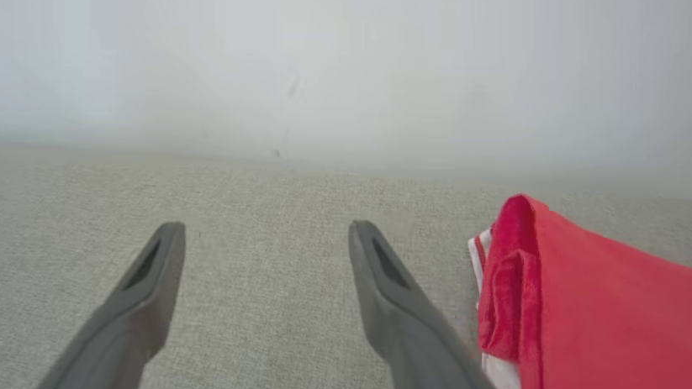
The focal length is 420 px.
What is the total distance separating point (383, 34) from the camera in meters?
0.370

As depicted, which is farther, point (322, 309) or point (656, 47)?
point (656, 47)

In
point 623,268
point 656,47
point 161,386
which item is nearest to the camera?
point 161,386

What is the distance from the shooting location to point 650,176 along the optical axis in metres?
0.424

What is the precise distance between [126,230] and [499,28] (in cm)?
33.1

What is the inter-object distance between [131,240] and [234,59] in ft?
0.734

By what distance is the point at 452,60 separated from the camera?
37.7 centimetres

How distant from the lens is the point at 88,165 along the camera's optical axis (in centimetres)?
34.0

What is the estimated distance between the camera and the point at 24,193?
0.990 feet

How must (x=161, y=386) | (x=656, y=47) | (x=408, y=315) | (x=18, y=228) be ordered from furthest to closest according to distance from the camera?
(x=656, y=47) > (x=18, y=228) > (x=161, y=386) > (x=408, y=315)

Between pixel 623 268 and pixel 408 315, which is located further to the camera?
pixel 623 268

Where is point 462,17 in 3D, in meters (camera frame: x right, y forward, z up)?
(0.093, 0.353, 0.143)

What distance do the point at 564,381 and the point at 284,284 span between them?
0.141 m

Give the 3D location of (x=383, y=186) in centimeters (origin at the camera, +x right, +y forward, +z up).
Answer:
(2.8, 31.6, 0.6)

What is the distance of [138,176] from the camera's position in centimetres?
32.5

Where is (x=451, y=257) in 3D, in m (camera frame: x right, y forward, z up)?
(0.063, 0.254, -0.038)

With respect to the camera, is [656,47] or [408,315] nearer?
[408,315]

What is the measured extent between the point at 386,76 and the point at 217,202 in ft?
0.662

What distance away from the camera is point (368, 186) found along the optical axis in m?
0.316

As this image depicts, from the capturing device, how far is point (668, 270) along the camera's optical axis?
0.700ft

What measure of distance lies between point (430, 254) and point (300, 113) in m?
0.238

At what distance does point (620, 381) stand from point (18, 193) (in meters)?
0.408

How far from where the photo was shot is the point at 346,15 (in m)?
0.363
